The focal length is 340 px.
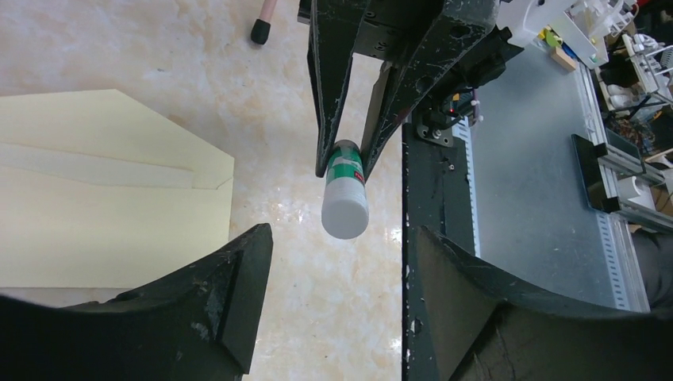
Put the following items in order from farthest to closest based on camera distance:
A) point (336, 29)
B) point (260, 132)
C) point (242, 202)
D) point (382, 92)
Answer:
point (260, 132) → point (242, 202) → point (382, 92) → point (336, 29)

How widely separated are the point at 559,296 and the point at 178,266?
11.61 inches

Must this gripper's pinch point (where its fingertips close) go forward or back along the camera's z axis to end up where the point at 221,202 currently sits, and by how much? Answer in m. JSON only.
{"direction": "forward", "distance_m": 0.183}

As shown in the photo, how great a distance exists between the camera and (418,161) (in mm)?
479

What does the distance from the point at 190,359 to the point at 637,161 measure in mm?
1012

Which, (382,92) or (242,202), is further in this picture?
(242,202)

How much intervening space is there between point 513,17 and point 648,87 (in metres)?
2.893

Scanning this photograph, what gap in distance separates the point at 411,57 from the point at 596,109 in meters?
0.918

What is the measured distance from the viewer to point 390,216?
428 mm

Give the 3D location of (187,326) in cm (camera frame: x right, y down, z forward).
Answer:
(-3.2, 2.8, 7.1)

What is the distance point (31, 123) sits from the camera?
0.276 metres

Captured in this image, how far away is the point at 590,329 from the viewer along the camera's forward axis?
45 mm

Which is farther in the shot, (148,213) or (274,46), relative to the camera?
(274,46)

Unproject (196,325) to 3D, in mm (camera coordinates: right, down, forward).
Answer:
(-32, 30, 76)

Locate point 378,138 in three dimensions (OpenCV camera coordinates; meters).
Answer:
(0.019, -0.028, 0.185)

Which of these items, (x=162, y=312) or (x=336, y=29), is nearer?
(x=162, y=312)

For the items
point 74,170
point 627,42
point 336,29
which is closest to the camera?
point 336,29

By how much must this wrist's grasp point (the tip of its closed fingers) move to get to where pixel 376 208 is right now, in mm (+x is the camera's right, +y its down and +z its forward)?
(42, 2, 273)

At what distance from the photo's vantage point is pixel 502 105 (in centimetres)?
62.6

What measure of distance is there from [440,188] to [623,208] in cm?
48.0

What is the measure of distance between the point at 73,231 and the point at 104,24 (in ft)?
0.670

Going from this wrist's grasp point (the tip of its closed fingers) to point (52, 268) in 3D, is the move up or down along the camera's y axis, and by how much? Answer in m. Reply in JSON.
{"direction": "down", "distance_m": 0.040}

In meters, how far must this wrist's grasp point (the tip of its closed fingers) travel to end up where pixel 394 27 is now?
0.103

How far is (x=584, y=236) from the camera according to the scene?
0.628 m

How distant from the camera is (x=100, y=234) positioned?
276 mm

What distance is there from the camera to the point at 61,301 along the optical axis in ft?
0.830

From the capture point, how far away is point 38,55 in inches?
11.58
